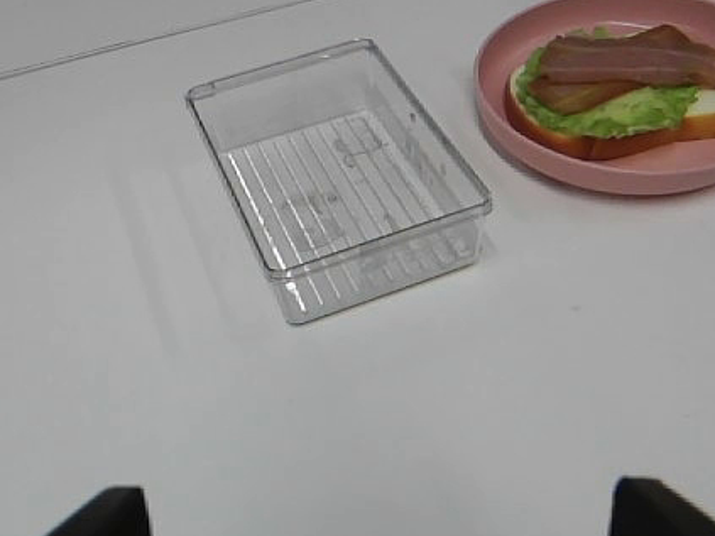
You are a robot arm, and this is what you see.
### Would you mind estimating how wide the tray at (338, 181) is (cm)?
13.6 cm or so.

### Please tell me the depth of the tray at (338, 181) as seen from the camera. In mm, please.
The tray at (338, 181) sits about 552 mm away.

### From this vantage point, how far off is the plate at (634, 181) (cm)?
50.4 cm from the camera.

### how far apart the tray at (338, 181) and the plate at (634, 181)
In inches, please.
Straight line: 7.4 in.

